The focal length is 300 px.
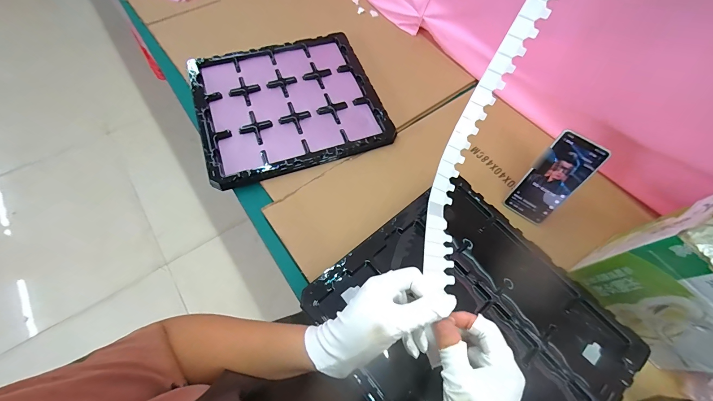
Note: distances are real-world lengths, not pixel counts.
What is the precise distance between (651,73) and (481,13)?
33.4 centimetres

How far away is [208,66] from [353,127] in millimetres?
363

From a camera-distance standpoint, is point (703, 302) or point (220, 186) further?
point (220, 186)

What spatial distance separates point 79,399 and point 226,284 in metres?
1.097

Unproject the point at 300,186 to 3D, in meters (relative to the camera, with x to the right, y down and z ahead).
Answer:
(-0.109, -0.027, 0.586)

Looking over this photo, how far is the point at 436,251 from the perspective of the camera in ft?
1.073

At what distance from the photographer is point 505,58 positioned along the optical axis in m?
0.358

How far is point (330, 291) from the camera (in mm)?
438

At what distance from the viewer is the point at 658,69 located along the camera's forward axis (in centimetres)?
54.3

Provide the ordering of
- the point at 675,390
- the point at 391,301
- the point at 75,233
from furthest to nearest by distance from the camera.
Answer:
the point at 75,233 > the point at 675,390 > the point at 391,301

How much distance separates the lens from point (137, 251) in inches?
56.46

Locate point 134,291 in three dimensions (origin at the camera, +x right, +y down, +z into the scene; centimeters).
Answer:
(-84.4, 34.5, 114.8)

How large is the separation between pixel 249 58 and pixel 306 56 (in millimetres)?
136

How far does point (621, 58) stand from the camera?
0.559m

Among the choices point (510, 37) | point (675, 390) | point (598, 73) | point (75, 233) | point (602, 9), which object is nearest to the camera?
point (510, 37)

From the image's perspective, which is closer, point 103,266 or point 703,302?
point 703,302

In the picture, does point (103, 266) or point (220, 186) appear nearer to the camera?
point (220, 186)

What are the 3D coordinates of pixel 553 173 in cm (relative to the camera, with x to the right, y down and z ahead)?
(34.0, -4.7, 52.3)

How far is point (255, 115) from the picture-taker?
24.97 inches

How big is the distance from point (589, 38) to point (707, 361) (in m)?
0.542

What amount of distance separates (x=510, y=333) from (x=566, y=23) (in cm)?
55.7

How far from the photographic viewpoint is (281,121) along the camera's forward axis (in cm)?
63.6

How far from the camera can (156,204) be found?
4.507 ft
